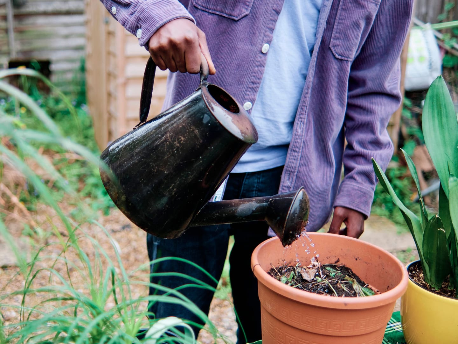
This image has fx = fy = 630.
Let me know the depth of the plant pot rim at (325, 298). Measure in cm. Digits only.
91.9

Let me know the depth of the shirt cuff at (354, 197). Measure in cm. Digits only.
124.4

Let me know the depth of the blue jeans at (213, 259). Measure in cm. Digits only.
131.4

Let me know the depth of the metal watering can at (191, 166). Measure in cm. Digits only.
97.3

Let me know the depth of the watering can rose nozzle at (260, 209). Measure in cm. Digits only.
97.9

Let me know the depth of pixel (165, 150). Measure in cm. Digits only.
98.2

